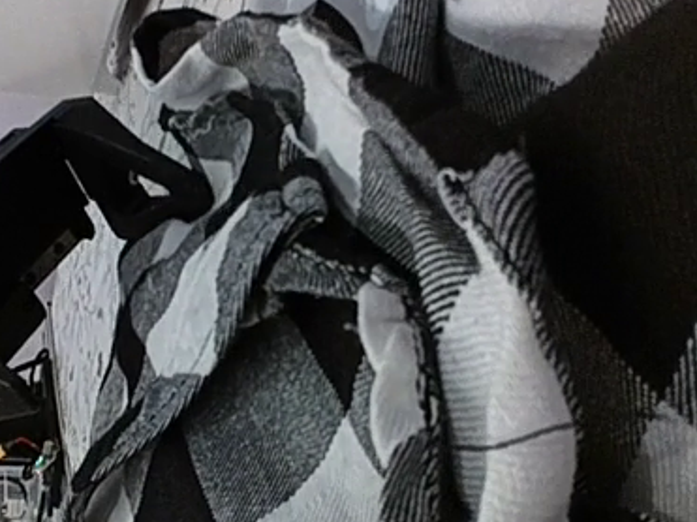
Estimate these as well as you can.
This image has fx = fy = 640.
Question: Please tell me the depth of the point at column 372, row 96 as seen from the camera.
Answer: 10.6 centimetres.

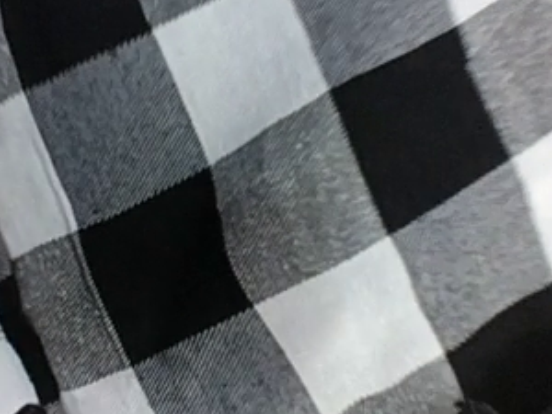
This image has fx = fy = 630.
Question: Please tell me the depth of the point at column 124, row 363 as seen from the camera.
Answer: 16.1 centimetres.

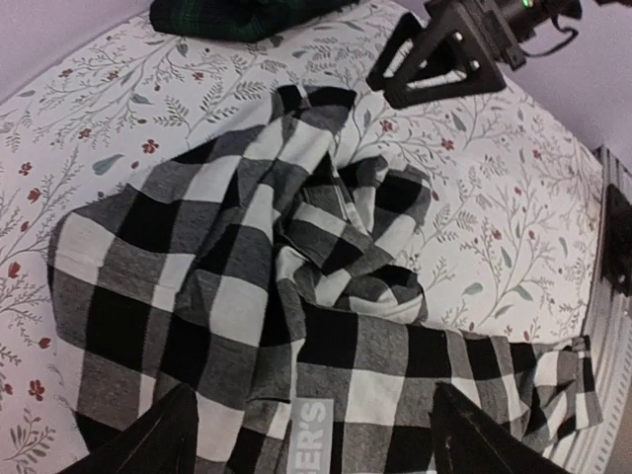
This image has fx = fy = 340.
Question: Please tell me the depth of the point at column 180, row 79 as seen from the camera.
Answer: 32.6 centimetres.

